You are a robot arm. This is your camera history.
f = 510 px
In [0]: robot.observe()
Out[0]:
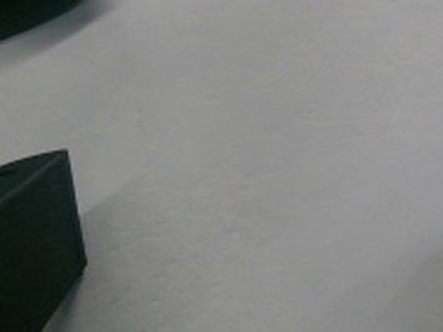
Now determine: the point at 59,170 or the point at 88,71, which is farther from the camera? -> the point at 88,71
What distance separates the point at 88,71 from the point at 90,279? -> 0.048m
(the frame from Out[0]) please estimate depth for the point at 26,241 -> 0.077m
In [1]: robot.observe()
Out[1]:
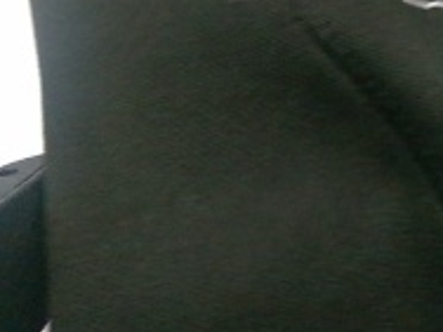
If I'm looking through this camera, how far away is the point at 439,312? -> 0.058m
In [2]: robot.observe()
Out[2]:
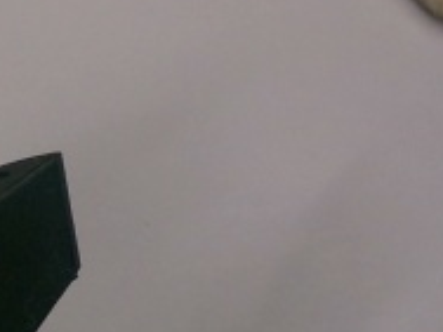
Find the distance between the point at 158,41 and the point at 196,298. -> 0.121m
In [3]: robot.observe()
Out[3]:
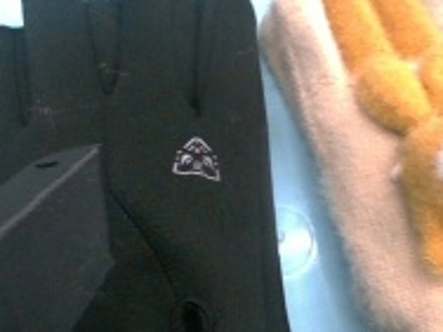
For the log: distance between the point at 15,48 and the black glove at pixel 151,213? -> 0.069m
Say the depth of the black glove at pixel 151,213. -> 0.145m
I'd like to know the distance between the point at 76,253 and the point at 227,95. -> 0.090m
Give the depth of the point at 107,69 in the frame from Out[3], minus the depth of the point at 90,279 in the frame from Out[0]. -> 0.063m
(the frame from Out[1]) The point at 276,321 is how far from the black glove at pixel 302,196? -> 0.016m
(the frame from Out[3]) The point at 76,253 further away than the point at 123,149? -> nope
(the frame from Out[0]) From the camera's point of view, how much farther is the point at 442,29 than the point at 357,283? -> 0.025m
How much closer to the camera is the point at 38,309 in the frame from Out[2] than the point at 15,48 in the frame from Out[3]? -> 0.090m
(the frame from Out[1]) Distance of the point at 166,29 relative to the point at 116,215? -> 0.025m
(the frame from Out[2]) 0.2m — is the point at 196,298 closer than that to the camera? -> yep
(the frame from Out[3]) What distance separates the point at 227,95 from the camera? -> 0.166m
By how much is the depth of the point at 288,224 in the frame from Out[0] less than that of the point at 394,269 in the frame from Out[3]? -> 0.037m
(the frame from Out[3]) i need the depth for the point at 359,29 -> 0.170m
